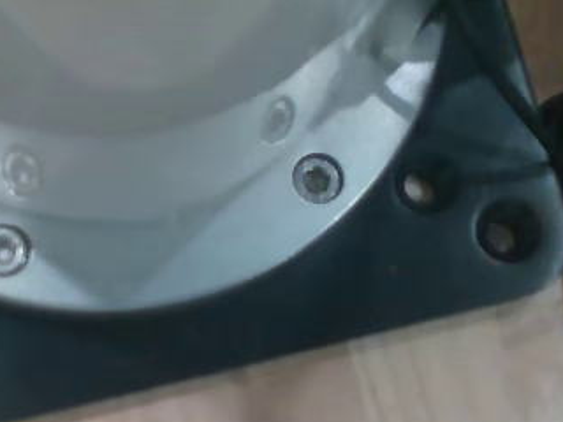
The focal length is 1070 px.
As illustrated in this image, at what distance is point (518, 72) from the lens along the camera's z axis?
0.210 m

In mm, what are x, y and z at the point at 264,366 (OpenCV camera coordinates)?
(-3, 28, 192)

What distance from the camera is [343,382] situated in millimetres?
194

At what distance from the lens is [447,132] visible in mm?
204

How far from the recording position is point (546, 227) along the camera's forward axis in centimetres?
20.4

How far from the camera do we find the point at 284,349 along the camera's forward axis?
0.190m

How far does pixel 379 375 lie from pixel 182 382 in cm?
3.6

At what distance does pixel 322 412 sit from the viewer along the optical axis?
0.192 m

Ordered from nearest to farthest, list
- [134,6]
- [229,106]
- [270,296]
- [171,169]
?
[134,6]
[229,106]
[171,169]
[270,296]

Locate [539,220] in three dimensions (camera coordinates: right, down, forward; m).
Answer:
(0.048, 0.002, 0.205)

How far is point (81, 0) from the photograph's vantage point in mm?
109

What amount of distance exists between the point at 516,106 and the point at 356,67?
0.030 meters

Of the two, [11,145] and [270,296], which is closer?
[11,145]

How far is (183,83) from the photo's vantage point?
129 mm

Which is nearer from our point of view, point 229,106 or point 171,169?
point 229,106

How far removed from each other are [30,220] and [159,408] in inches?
1.60

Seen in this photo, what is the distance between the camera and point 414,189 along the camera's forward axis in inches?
7.98

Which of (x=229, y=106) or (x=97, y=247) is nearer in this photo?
(x=229, y=106)

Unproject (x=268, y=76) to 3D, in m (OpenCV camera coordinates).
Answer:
(-0.002, -0.018, 0.143)

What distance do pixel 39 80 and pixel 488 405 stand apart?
11.2 cm

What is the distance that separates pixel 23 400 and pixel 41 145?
0.163 ft

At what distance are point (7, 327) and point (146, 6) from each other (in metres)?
0.087

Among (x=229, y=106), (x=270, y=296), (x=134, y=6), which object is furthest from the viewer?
(x=270, y=296)
